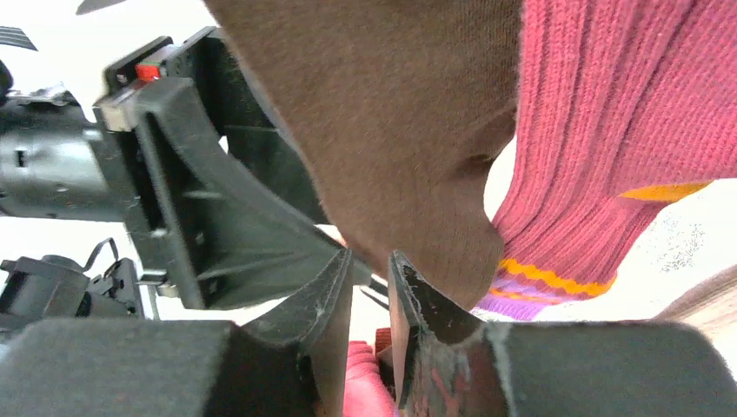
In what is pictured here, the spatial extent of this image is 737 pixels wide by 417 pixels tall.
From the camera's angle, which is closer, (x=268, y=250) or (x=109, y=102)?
(x=109, y=102)

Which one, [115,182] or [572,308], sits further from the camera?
[572,308]

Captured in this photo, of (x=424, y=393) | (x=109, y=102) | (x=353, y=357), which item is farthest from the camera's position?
(x=353, y=357)

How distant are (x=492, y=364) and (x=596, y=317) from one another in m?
0.351

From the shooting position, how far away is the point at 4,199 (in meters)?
0.150

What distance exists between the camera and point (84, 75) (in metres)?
0.116

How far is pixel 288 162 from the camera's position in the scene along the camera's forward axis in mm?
197

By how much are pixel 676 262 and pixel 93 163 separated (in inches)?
16.66

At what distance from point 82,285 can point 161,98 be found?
0.390m

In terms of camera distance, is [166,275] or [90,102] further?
[166,275]

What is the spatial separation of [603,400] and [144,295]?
565 mm

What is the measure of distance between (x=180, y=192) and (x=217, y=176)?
0.017 metres

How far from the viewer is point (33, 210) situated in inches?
6.09

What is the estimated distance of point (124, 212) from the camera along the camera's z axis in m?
0.143

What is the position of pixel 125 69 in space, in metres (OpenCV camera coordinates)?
(-0.084, -0.049, 0.126)

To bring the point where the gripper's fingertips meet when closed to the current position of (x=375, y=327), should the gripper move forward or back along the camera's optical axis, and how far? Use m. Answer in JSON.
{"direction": "forward", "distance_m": 0.227}

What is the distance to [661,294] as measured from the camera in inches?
12.55

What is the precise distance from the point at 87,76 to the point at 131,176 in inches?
1.36

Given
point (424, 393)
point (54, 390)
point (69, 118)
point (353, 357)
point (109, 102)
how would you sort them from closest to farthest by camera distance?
1. point (54, 390)
2. point (424, 393)
3. point (109, 102)
4. point (69, 118)
5. point (353, 357)

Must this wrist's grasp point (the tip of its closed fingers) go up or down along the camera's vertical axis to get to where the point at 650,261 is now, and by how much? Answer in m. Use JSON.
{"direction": "down", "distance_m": 0.026}

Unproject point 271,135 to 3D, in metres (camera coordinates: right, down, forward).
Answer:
(-0.050, -0.039, 0.188)

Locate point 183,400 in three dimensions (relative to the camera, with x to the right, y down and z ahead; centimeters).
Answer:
(-1.5, 1.5, 3.0)

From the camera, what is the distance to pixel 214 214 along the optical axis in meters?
0.151

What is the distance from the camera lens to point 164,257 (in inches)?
6.06

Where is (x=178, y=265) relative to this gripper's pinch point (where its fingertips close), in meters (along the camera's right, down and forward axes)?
(-0.078, 0.003, 0.002)

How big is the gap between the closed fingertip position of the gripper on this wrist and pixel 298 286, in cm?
4.8

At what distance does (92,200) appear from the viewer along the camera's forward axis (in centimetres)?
15.1
